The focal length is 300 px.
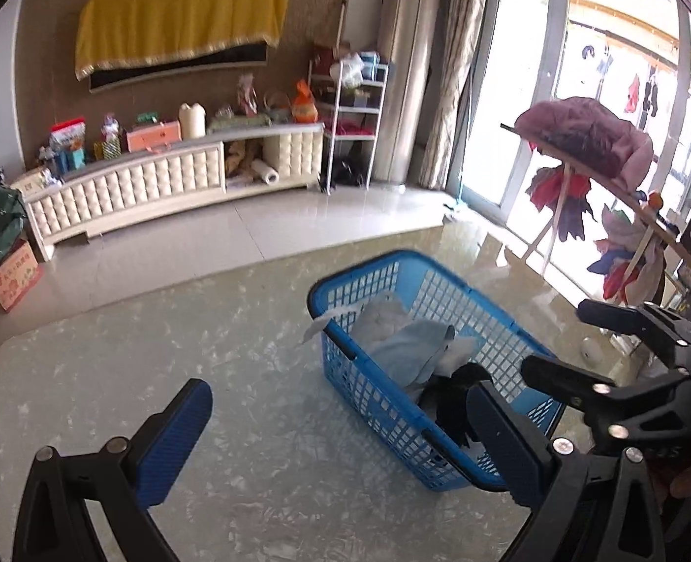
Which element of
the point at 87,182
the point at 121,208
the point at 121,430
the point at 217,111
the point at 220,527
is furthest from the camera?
the point at 217,111

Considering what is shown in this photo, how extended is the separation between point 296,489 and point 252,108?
1.602 metres

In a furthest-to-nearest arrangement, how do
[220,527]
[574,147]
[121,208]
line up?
[121,208]
[574,147]
[220,527]

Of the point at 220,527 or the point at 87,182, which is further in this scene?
the point at 87,182

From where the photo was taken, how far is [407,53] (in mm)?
1408

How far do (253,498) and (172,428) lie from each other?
24.7 centimetres

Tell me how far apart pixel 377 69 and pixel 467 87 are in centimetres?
67.2

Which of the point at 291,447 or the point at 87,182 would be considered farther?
the point at 87,182

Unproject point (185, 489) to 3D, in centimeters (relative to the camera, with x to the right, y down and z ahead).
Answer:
(-16.7, 21.7, 22.6)

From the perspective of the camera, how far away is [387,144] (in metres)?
1.794

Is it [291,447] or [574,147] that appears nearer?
[291,447]

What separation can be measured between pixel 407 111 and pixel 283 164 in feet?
2.788

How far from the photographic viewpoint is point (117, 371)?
0.312 meters

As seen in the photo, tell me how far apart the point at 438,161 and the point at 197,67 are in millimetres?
1628

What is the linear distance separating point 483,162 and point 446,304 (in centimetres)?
190.0

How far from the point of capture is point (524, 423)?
0.071m

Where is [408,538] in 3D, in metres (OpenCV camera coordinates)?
(0.068, 0.262, 0.221)

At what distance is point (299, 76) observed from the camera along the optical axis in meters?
1.527

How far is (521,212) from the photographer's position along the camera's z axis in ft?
5.530

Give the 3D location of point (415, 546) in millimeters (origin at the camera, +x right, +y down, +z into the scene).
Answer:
(75, 270, 213)

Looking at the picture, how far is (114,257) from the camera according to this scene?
3.574 feet

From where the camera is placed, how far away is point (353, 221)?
157.1 cm

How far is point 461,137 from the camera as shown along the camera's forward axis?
183.2 centimetres
